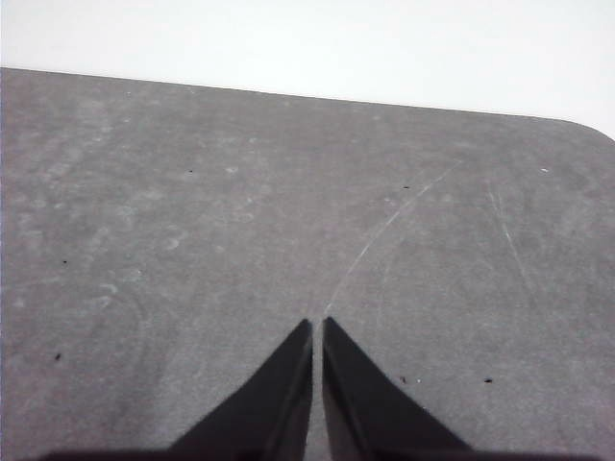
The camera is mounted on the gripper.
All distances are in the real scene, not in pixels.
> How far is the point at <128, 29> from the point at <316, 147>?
331 mm
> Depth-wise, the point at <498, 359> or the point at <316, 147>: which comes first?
the point at <498, 359>
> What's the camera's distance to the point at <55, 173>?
402 mm
